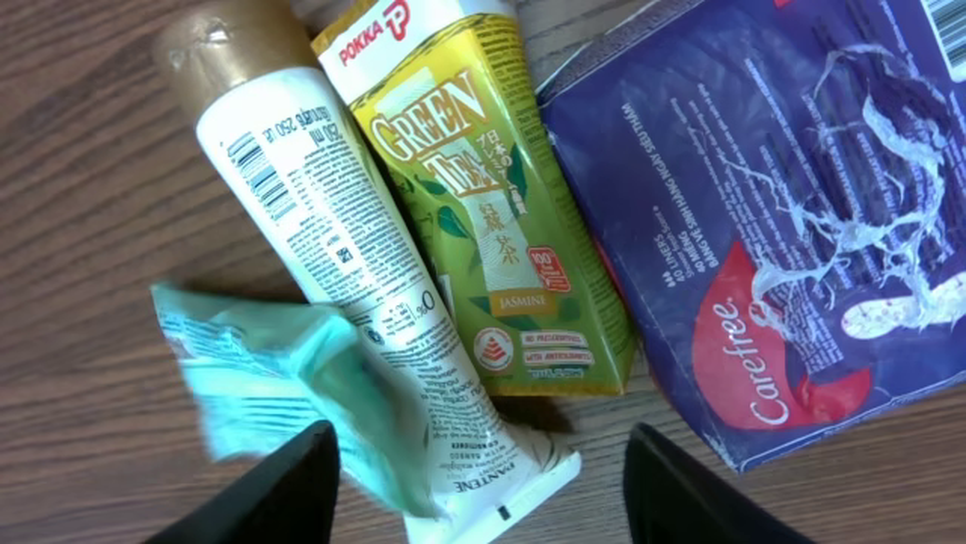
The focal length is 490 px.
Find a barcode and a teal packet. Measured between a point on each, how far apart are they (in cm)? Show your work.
Barcode: pixel (246, 153), depth ~ 14.6 cm
Teal packet: pixel (249, 345), depth ~ 16.1 cm
Offset in the image plane ~ 6.0 cm
Depth offset = 16.1 - 14.6 = 1.5 cm
Straight-line distance = sqrt(offset in the image plane**2 + depth offset**2) = sqrt(6.0**2 + 1.5**2) = 6.2 cm
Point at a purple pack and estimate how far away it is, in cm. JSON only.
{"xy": [756, 123], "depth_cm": 12.0}
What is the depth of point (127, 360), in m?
0.227
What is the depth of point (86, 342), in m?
0.227
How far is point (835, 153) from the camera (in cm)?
11.6
